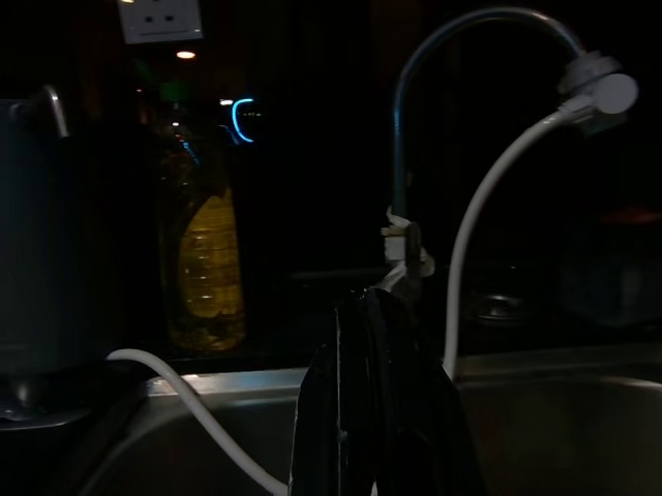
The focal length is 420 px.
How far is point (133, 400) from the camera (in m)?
0.369
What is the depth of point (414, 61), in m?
0.368
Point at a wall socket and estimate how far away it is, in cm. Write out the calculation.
Pixel: (150, 21)
Edges: (121, 22), (200, 16)
Apparent span = √((200 − 121)² + (22 − 16)²) = 79 px
True span ≈ 8.0 cm
Distance = focal length × true span / apparent span = 420 × 8.0 / 79 = 42.5 cm
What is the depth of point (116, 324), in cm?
40.9
